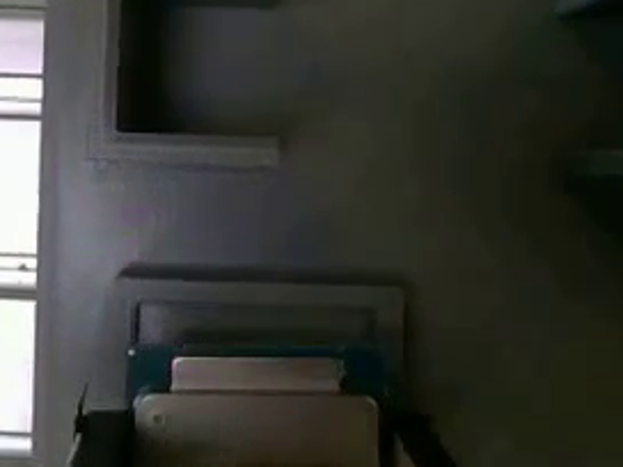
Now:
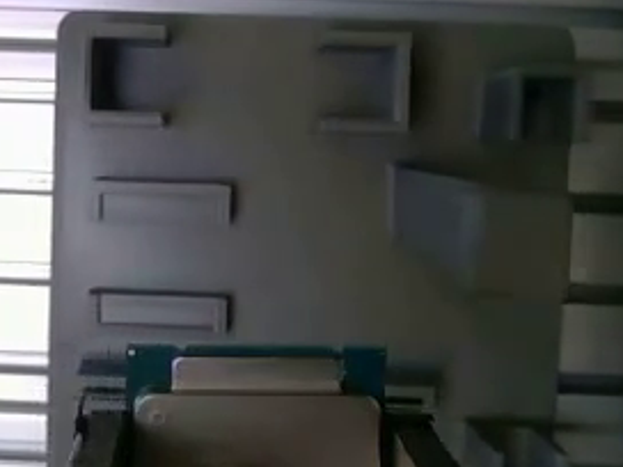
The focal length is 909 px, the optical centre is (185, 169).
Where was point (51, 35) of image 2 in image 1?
out of view
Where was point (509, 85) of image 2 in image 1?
out of view
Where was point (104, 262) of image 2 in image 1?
hidden
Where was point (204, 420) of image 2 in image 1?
moved
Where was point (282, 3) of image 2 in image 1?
out of view
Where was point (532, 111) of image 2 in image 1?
out of view
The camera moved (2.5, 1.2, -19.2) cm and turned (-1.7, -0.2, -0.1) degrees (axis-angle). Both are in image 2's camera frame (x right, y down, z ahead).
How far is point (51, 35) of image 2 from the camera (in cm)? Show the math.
Same point in image 1: out of view, so can't triangulate
Depth: about 38.8 cm
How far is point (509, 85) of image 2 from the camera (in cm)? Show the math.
Same point in image 1: out of view, so can't triangulate
Depth: about 34.5 cm
